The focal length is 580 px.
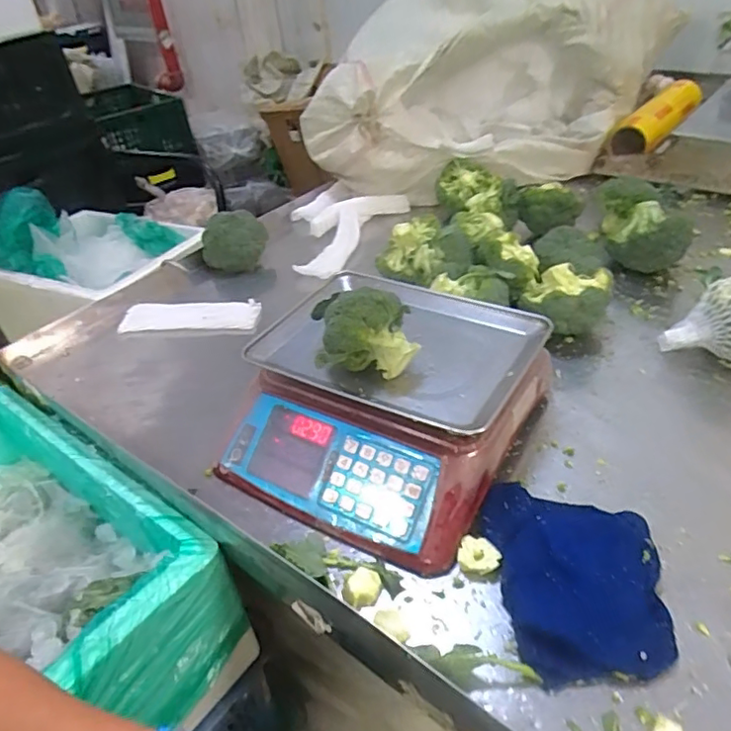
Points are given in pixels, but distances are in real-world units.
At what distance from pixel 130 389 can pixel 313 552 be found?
0.44 m

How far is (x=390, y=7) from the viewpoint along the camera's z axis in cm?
149.7

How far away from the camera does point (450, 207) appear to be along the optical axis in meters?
1.19

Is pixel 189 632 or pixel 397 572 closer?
pixel 397 572

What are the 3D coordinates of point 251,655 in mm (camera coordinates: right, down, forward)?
(-155, 395, 783)

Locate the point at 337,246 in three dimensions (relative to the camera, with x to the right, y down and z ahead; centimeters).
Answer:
(-5.5, -23.8, 116.5)

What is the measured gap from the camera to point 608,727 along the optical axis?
1.495 ft

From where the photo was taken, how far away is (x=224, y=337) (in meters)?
0.97

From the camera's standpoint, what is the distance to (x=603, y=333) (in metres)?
0.86

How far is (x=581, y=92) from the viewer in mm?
1280

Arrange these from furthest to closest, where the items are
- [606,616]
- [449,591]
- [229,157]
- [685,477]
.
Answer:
[229,157] > [685,477] > [449,591] > [606,616]

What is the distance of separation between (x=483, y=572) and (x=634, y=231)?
2.150ft

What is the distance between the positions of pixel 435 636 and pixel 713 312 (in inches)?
21.57

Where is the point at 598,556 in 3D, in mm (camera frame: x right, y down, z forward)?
(219, 179, 534)

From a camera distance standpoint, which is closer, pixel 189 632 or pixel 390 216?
pixel 189 632

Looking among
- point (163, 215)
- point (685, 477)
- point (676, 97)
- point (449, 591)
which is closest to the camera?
point (449, 591)

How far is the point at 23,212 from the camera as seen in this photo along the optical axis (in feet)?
4.97

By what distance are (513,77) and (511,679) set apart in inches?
47.31

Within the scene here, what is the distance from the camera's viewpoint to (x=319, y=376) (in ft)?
2.30

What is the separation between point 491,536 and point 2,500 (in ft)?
2.50

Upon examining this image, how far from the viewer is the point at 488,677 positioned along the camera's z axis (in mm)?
491

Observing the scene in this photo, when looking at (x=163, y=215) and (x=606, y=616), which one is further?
(x=163, y=215)

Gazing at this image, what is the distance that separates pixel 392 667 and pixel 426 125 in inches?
46.07
